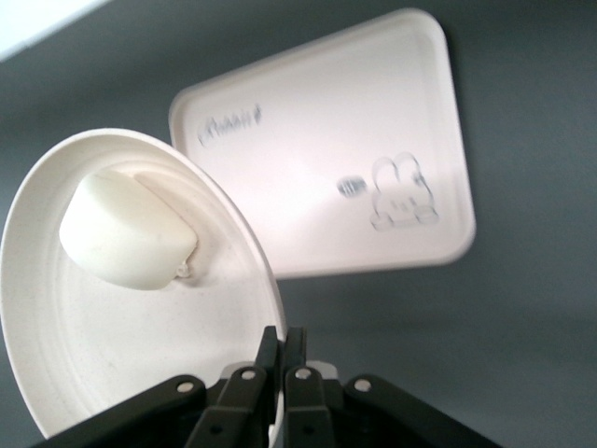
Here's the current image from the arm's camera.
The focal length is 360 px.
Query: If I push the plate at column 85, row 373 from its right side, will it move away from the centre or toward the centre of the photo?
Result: Away from the centre.
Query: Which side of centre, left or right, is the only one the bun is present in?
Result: Left.
